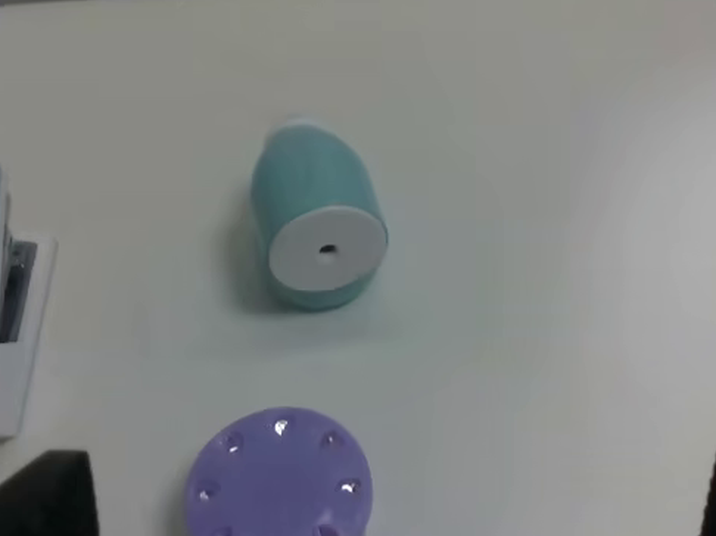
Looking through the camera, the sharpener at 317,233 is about 42 centimetres away.
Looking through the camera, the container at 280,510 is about 35 centimetres away.
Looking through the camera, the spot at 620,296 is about 48 centimetres away.
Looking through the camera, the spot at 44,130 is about 60 centimetres away.
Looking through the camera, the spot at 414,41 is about 63 centimetres away.
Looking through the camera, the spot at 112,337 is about 48 centimetres away.
